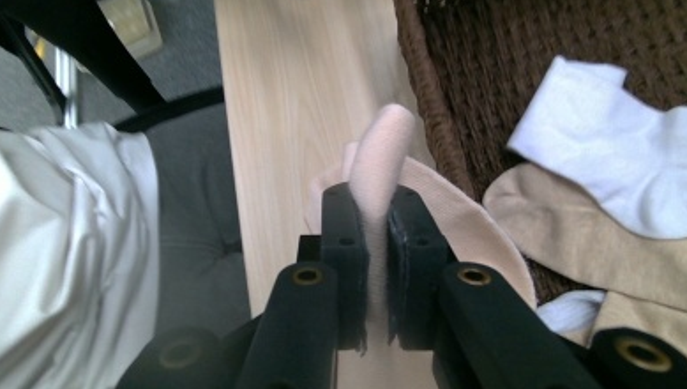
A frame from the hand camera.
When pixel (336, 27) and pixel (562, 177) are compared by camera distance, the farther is pixel (336, 27).
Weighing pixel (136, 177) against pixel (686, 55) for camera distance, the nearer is pixel (686, 55).
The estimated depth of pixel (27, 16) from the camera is 41.8 cm.
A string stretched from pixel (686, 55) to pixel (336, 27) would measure 26.0 cm.
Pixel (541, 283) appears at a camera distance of 24.7 cm.
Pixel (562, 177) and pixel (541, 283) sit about 7.0 cm from each other.
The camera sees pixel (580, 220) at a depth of 24.5 cm.
